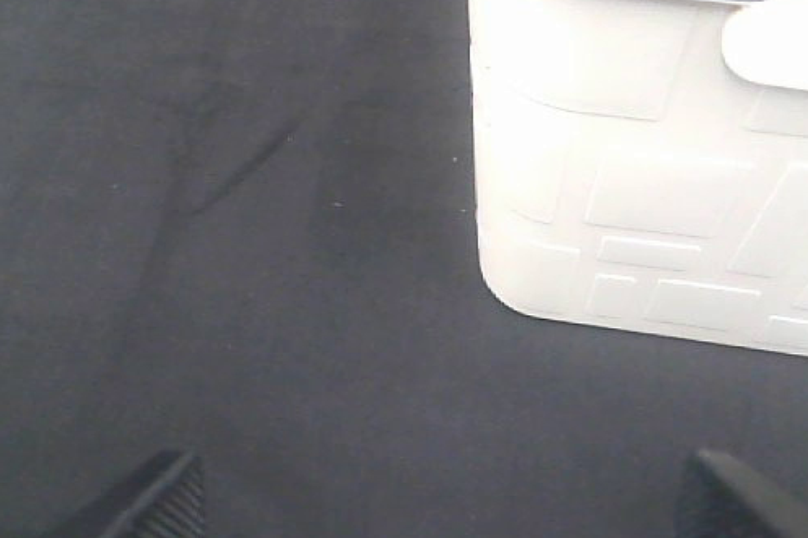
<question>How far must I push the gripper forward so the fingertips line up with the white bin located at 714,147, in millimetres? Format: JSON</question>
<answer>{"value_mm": 148}</answer>
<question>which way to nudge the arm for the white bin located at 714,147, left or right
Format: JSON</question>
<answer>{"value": "right"}</answer>
